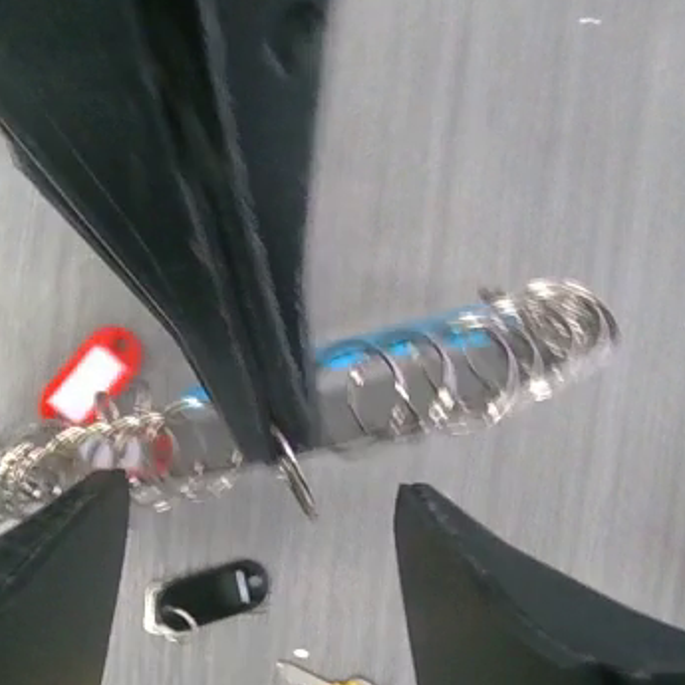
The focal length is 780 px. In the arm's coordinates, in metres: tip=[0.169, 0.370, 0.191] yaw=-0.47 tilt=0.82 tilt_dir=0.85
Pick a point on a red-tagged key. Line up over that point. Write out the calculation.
Red-tagged key: at (102, 364)
Where the gripper would land: (155, 412)
Offset right in the image: about -0.020 m
Offset up in the image: about 0.020 m
Image right, in the arm's axes = (cos(yaw), sin(yaw)) = (cos(-0.47), sin(-0.47)) = (0.892, -0.453)
Image up, in the arm's axes = (-sin(yaw), cos(yaw)) = (0.453, 0.892)
Move = offset right * image right + offset up * image up = -0.020 * (0.892, -0.453) + 0.020 * (0.453, 0.892) = (-0.009, 0.027) m
Target = tip + move = (0.169, 0.370) + (-0.009, 0.027) = (0.160, 0.397) m
Length of the move = sqrt((-0.009)^2 + 0.027^2) = 0.028 m
Lined up before moving (within 0.02 m)? 0.028 >= 0.02, so no
